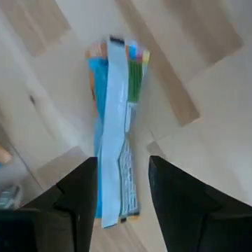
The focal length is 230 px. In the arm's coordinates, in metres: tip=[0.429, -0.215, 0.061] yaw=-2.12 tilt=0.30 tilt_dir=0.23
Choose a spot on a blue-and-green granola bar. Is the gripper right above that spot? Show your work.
Blue-and-green granola bar: pixel (116, 133)
Where the gripper would land: (136, 143)
Offset right in the picture ≈ -0.011 m
Offset up in the picture ≈ 0.011 m
Picture right, in the arm's axes = (cos(yaw), sin(yaw)) = (cos(-2.12), sin(-2.12)) = (-0.522, -0.853)
Picture up, in the arm's axes = (-sin(yaw), cos(yaw)) = (0.853, -0.522)
Move = offset right × picture right + offset up × picture up = -0.011 × (-0.522, -0.853) + 0.011 × (0.853, -0.522) = (0.015, 0.004) m
Target = tip + move = (0.429, -0.215) + (0.015, 0.004) = (0.444, -0.211) m
Distance to move = √(0.015² + 0.004²) = 0.016 m
Lined up (within 0.02 m)? 0.016 < 0.02, so yes
